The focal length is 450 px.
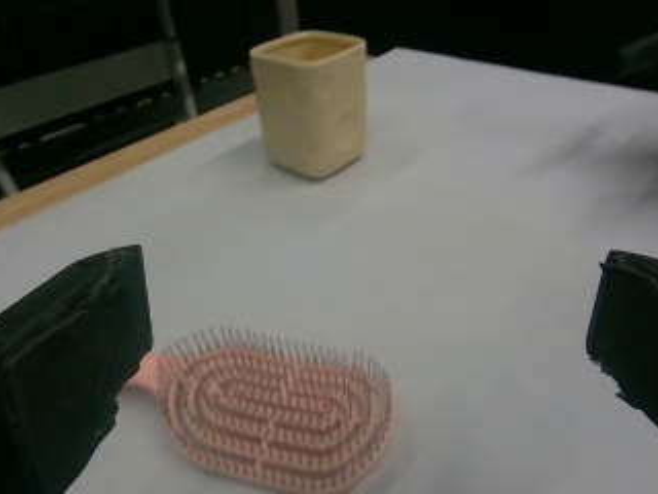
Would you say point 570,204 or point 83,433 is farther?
point 570,204

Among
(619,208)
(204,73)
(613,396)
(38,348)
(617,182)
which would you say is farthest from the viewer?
(204,73)

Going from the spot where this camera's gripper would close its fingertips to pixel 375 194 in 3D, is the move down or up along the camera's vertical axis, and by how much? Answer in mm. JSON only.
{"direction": "up", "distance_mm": 55}

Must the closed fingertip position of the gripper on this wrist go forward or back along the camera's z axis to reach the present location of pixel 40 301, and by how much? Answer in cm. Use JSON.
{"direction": "back", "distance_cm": 4.6}

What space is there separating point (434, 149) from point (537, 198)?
11.9 centimetres

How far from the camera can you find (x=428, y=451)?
0.727 feet

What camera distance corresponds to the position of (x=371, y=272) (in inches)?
12.74

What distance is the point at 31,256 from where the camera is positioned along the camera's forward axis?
0.361 meters

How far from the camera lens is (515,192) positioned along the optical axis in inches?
15.46

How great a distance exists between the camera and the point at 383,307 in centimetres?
29.7

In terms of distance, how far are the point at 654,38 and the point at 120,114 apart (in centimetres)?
216.0

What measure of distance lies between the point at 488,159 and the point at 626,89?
0.261 metres

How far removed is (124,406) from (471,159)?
36.5 centimetres

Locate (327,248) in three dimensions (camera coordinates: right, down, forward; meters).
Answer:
(-0.001, 0.001, 0.348)

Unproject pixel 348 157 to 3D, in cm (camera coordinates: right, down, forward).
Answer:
(1.9, -8.6, 43.0)

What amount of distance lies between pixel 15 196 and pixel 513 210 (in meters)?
0.502

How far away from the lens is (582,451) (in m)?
0.218

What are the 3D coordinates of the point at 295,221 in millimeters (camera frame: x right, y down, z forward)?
(-29, -22, 377)

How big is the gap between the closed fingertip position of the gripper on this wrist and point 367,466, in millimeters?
143

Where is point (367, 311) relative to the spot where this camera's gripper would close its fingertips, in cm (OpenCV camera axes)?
(1.6, 3.5, 18.2)

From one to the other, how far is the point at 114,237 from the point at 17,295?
81 millimetres

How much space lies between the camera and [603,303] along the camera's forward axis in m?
0.084

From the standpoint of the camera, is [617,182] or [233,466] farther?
[617,182]

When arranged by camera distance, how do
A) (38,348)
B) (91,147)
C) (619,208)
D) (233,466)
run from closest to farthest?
(38,348) < (233,466) < (619,208) < (91,147)

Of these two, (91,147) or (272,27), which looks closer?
(91,147)

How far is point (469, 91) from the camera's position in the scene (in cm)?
57.0

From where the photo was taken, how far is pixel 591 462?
0.214 meters
